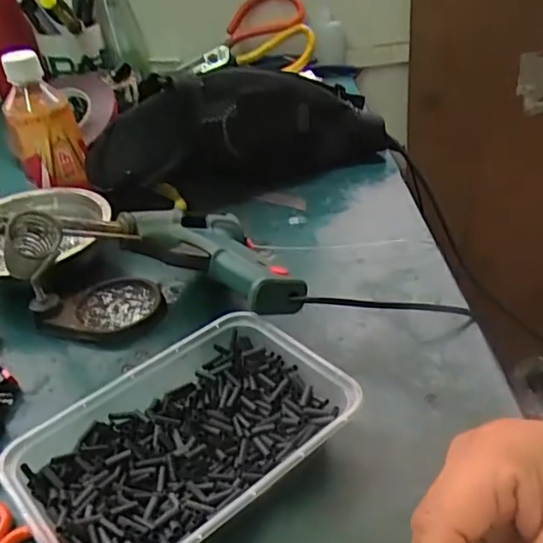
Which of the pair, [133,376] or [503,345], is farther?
[503,345]

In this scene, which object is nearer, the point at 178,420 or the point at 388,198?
the point at 178,420

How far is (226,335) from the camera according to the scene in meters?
0.362

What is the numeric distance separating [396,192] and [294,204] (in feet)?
0.313

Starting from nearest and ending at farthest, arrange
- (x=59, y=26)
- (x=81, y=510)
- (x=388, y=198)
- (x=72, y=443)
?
(x=81, y=510)
(x=72, y=443)
(x=388, y=198)
(x=59, y=26)

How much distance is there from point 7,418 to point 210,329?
140mm

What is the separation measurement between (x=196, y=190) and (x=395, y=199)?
183mm

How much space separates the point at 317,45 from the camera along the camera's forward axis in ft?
2.431

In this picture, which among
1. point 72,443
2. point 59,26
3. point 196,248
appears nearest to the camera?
point 72,443

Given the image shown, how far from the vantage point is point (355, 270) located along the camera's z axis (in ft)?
1.498

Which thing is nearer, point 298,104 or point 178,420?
point 178,420

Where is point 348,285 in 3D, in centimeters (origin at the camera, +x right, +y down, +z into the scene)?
(5.8, 1.1, 44.2)

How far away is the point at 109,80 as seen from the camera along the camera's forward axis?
0.720 metres

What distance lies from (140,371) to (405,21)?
68.9 cm

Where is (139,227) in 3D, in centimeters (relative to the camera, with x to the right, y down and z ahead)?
(-9.4, -3.1, 42.4)

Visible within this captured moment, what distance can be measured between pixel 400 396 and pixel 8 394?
247 mm

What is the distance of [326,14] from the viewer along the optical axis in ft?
2.363

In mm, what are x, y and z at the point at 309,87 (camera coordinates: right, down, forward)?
(36, -172, 564)

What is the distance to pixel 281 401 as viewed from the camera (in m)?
0.329

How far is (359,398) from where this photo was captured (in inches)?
11.75

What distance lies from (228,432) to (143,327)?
0.128 m

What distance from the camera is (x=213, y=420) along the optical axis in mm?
330

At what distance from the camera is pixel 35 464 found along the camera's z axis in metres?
0.296
